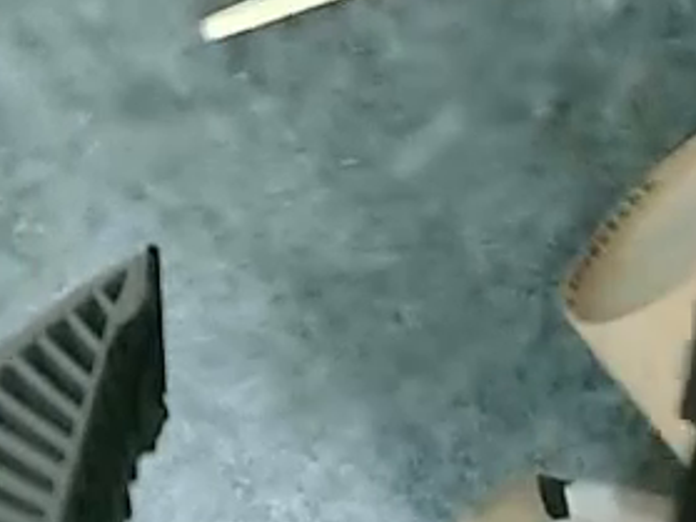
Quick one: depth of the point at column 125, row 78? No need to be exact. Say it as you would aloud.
Eighteen centimetres

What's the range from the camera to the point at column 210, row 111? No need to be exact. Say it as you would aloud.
Eighteen centimetres

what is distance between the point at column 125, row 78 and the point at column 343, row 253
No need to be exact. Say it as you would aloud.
Five centimetres

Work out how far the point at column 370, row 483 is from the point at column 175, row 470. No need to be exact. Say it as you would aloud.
Four centimetres

